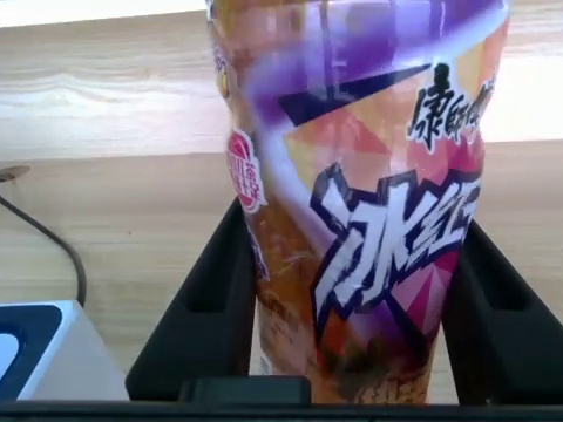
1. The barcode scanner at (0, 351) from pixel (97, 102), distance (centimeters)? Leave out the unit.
34.3
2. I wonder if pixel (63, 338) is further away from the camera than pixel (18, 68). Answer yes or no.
No.
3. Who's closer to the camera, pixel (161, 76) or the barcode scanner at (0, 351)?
barcode scanner at (0, 351)
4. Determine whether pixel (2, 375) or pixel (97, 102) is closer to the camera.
pixel (2, 375)
